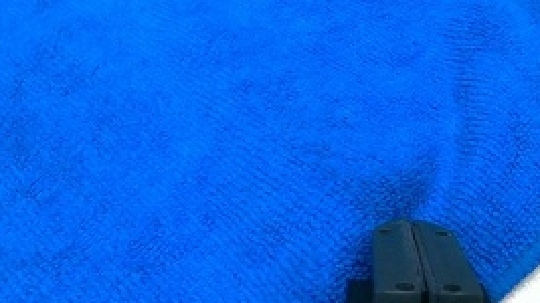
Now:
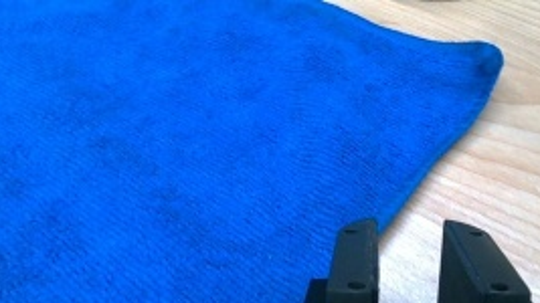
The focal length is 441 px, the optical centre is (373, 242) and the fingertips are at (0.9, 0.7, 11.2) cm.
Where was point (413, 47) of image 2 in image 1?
out of view
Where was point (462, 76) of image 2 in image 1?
out of view
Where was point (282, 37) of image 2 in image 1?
out of view
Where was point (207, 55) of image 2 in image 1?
[352, 7]
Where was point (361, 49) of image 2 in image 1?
[531, 17]
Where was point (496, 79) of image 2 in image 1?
out of view
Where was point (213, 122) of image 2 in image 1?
[364, 87]
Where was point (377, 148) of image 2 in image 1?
out of view
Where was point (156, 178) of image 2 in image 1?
[306, 132]
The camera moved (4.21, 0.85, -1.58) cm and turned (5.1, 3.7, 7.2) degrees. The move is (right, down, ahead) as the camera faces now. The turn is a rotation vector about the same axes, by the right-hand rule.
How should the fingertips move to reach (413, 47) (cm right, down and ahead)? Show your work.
Match in image 1: out of view, so can't triangulate
Estimated depth ≈ 18.2 cm
Right of the camera = (x − centre x) × depth ÷ focal length = (413 − 373) × 18.2 ÷ 441 = 1.7 cm
Down from the camera = (y − centre y) × depth ÷ focal length = (47 − 242) × 18.2 ÷ 441 = -8.0 cm
Offset = (right, down, depth) − fingertips = (1.7, -8.0, 18.2) − (0.9, 0.7, 11.2) = (0.8, -8.7, 7.0) cm
Between the fingers? no
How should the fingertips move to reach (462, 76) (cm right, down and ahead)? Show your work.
Match in image 1: out of view, so can't triangulate
Estimated depth ≈ 17.1 cm
Right of the camera = (x − centre x) × depth ÷ focal length = (462 − 373) × 17.1 ÷ 441 = 3.5 cm
Down from the camera = (y − centre y) × depth ÷ focal length = (76 − 242) × 17.1 ÷ 441 = -6.4 cm
Offset = (right, down, depth) − fingertips = (3.5, -6.4, 17.1) − (0.9, 0.7, 11.2) = (2.6, -7.1, 5.9) cm
Between the fingers? no
